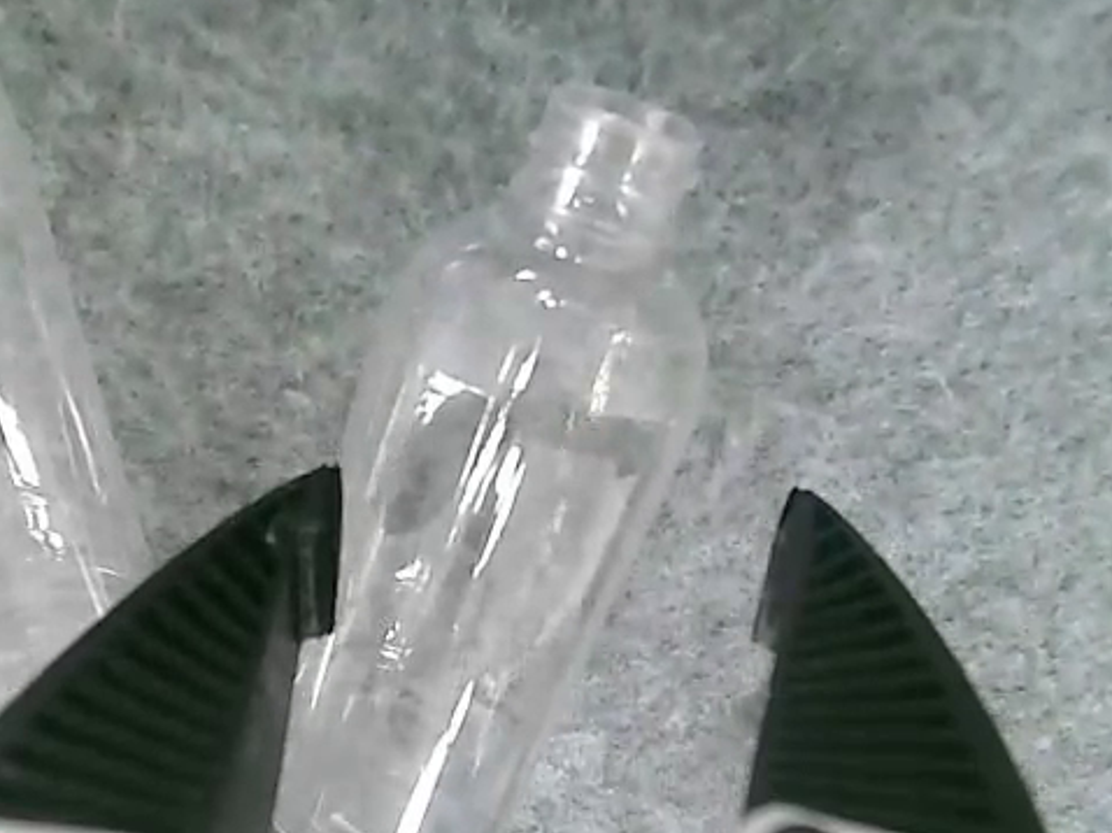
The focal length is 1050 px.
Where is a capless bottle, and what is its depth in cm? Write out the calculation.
Pixel: (503, 478)
Endpoints: (345, 426), (631, 550)
Apparent size = √((631 − 345)² + (550 − 426)²) = 312 px
Actual size ≈ 5.1 cm
Distance = focal length × actual size / apparent size = 1050 × 5.1 / 312 = 17.2 cm
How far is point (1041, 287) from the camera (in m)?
0.146
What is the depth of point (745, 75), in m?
0.134
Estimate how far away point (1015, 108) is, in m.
0.134
